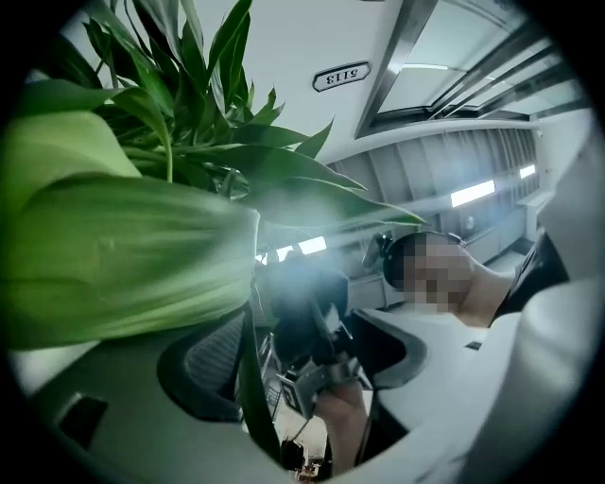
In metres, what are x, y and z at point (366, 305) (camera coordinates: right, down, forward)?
(1.033, 1.041, 2.062)

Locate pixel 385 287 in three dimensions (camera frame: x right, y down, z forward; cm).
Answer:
(125.2, 70.6, 191.5)

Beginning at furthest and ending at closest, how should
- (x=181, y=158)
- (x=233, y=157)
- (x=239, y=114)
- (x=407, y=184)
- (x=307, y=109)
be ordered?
(x=407, y=184)
(x=307, y=109)
(x=239, y=114)
(x=233, y=157)
(x=181, y=158)

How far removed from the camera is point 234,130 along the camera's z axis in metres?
0.207

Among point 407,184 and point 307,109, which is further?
point 407,184

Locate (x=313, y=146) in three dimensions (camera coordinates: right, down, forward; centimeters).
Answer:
(1.8, -14.8, 20.1)

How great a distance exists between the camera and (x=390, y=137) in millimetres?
1369

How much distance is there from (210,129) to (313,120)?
2.657 ft

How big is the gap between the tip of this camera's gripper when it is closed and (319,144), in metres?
0.220

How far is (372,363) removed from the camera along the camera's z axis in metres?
0.059

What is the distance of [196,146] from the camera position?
147 millimetres

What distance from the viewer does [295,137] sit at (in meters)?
0.224

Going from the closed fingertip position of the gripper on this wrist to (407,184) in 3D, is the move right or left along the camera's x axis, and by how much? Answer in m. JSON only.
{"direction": "right", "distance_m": 1.549}

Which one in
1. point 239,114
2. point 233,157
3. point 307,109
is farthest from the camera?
point 307,109

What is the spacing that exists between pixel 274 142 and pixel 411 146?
245.7cm

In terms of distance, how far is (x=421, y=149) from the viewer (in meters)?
1.541

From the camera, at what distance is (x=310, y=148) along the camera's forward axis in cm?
20.6

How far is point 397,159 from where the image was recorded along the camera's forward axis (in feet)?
5.482

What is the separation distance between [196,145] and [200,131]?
0.070 ft

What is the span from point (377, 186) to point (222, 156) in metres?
2.157

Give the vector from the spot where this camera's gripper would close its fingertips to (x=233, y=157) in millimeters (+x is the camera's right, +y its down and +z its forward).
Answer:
(-111, -181, 78)

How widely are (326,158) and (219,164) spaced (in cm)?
170.5

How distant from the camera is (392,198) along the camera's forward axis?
1.837 m

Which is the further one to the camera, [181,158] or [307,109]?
[307,109]

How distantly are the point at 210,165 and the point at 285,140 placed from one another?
0.140 meters
